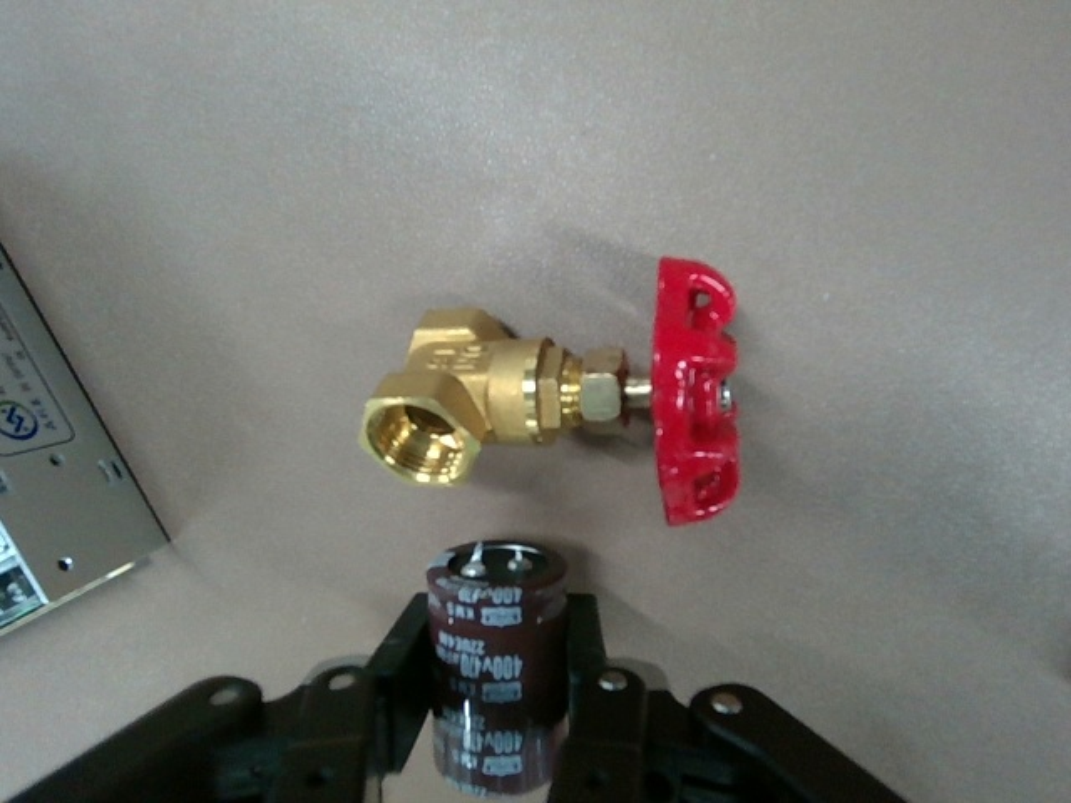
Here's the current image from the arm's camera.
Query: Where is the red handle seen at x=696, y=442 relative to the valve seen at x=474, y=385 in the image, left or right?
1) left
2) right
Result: 2
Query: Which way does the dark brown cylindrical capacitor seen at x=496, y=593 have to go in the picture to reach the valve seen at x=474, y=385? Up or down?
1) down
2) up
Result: 2
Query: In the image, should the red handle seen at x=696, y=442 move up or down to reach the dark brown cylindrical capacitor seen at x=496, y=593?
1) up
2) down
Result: 2
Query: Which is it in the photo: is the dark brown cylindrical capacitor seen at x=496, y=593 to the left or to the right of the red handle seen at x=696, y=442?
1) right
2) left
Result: 2
